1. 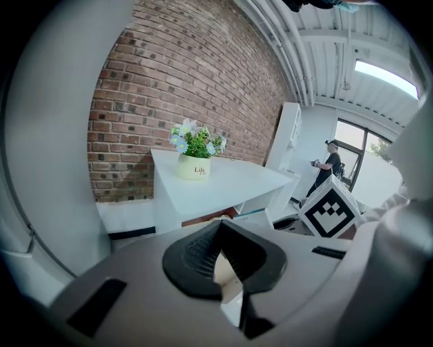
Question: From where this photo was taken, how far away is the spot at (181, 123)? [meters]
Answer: About 0.650 m.

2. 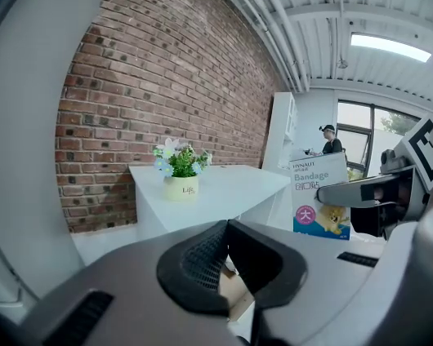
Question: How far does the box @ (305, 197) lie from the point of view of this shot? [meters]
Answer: About 0.155 m.

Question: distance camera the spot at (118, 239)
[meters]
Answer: About 0.627 m.

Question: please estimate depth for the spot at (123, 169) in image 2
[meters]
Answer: About 0.604 m.

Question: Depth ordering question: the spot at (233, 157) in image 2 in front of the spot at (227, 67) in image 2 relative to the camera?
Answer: No.

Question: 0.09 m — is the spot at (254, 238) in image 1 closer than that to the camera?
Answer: Yes.

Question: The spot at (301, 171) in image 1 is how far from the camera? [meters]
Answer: About 2.183 m.

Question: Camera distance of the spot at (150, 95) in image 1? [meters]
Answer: About 0.450 m.

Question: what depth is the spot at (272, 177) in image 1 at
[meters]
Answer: About 0.780 m.

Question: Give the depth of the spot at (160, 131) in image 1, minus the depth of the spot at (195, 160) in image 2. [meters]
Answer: 0.197 m.

